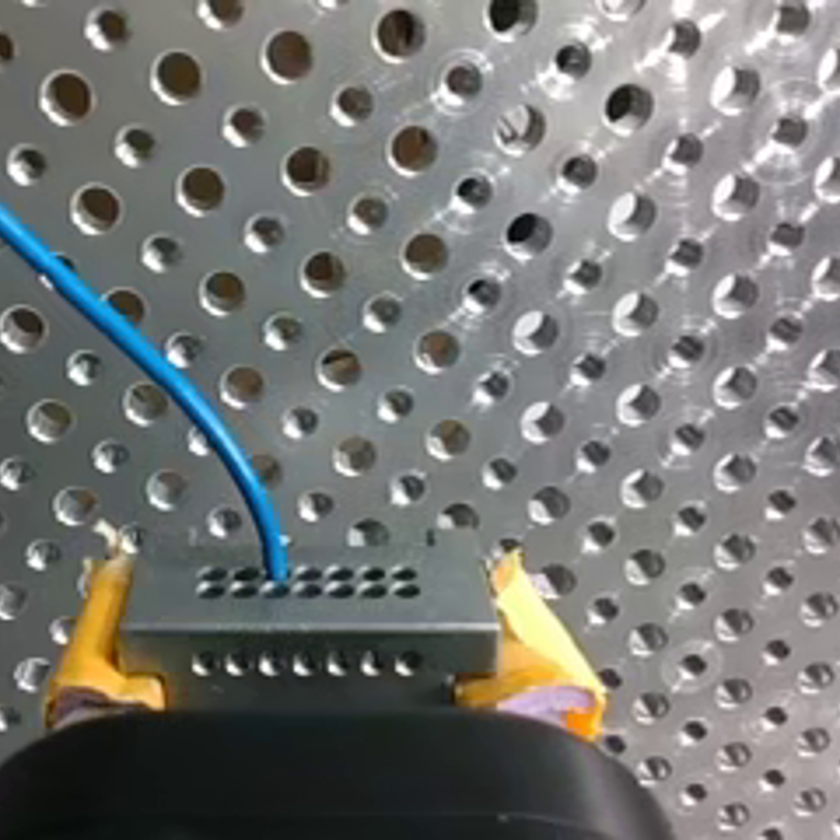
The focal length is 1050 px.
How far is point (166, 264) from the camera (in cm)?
20.5
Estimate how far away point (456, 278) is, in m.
0.209
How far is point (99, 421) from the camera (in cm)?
21.7
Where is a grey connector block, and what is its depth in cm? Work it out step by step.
Location: (355, 638)
Edge pixels: (119, 634), (494, 619)
Span in the image = √((494 - 119)² + (634 - 619)²) = 375 px
Actual span ≈ 4.3 cm
Depth = focal length · actual span / span in the image = 1050 · 4.3 / 375 = 12.0 cm
